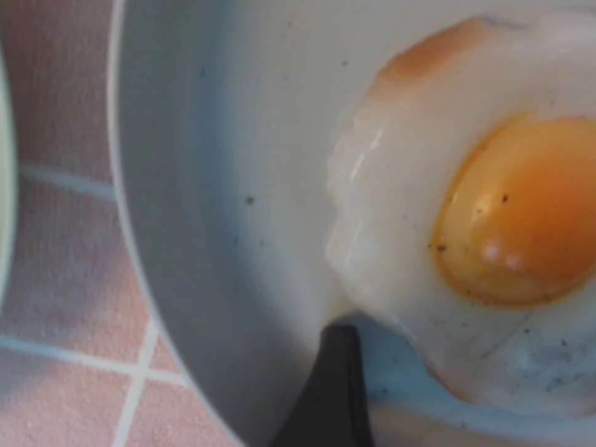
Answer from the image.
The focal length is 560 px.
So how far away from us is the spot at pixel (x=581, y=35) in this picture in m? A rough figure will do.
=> 0.10 m
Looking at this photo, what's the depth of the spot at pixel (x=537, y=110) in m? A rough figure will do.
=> 0.11 m
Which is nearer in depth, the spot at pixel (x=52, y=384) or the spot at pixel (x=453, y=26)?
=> the spot at pixel (x=453, y=26)
